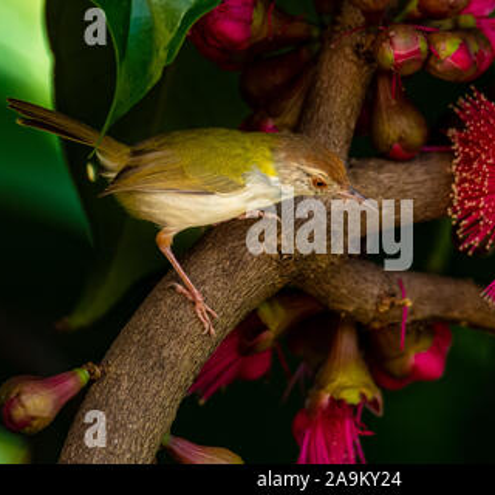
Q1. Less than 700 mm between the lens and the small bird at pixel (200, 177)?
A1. Yes.

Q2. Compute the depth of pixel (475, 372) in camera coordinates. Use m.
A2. About 0.577 m from the camera.

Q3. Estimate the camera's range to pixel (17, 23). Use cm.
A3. The depth is 52.4 cm.

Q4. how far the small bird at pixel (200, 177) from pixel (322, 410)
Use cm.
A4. The distance is about 9.4 cm.

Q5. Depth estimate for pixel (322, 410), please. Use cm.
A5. Somewhere near 48.6 cm.

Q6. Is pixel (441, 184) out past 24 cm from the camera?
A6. Yes.

